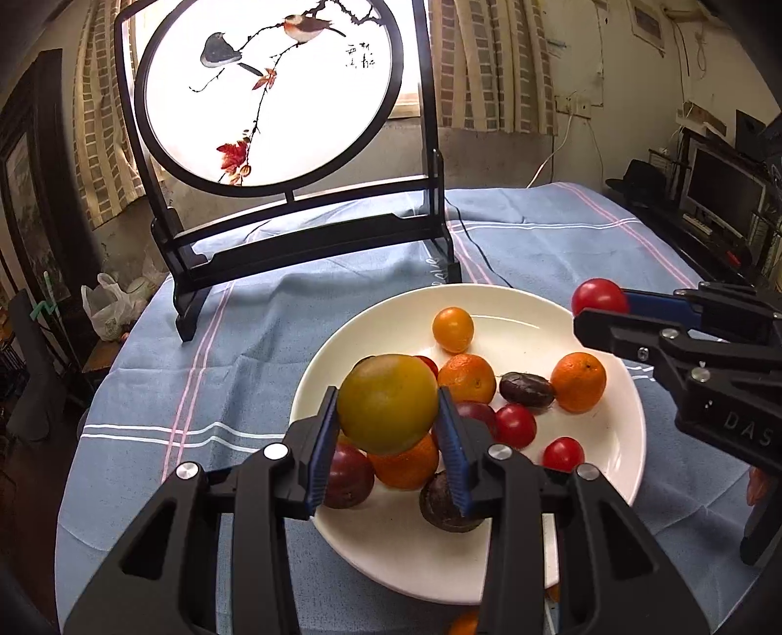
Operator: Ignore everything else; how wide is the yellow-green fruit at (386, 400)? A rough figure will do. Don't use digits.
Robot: four centimetres
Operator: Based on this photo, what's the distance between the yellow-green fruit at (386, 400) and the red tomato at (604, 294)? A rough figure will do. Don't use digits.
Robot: eleven centimetres
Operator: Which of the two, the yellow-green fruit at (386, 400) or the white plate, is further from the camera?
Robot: the white plate
